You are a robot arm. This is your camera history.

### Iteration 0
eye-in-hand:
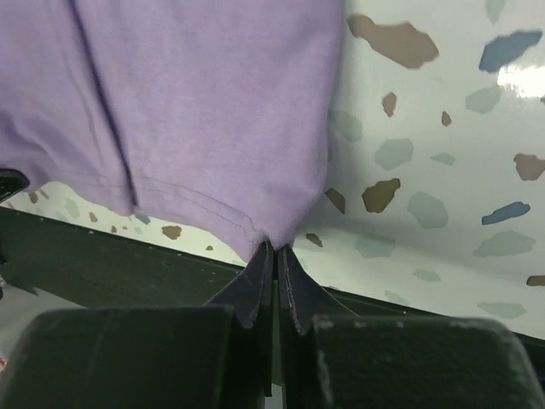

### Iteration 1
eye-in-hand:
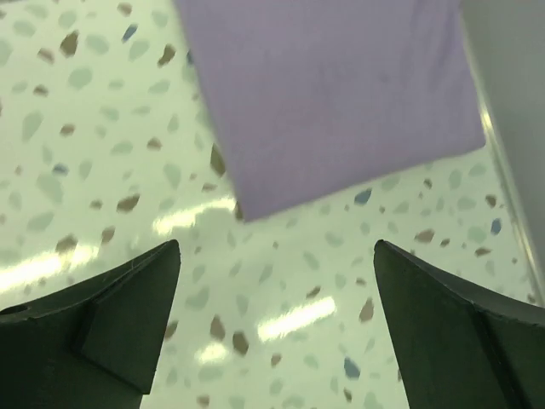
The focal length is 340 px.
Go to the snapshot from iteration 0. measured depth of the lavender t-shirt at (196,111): 15.9 cm
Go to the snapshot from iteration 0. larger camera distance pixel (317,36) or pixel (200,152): pixel (200,152)
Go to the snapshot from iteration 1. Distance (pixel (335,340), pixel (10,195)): 28.7 cm
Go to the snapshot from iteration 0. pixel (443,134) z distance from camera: 11.8 cm
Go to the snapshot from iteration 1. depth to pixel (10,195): 25.1 cm
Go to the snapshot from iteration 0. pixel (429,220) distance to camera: 13.8 cm
